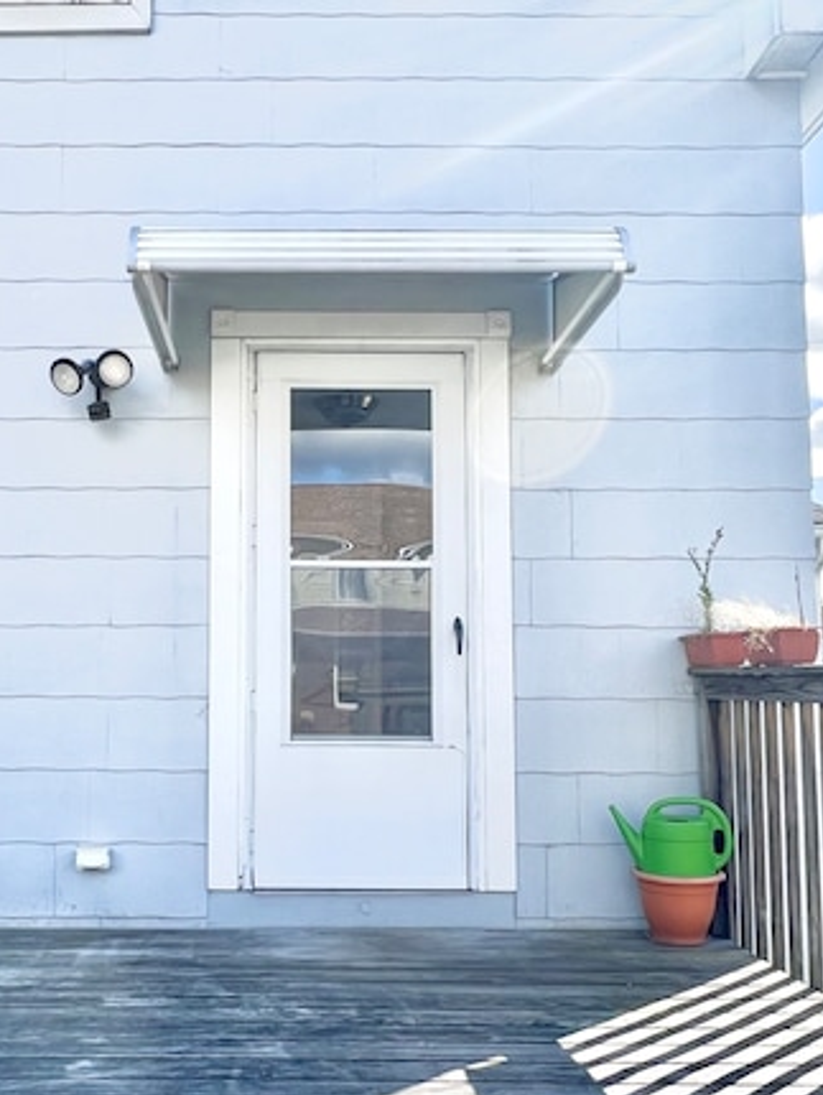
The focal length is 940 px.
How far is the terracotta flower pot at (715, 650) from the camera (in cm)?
316.0
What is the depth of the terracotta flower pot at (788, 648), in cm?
299.4
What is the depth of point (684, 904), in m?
3.049
